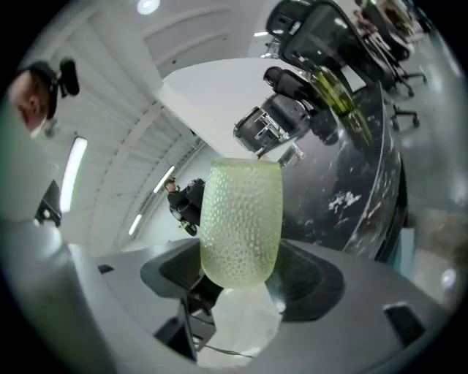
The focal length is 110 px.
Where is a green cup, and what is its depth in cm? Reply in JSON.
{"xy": [241, 219], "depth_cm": 6.8}
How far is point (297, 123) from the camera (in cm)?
168.3
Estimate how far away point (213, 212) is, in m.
0.07
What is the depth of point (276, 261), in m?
0.07
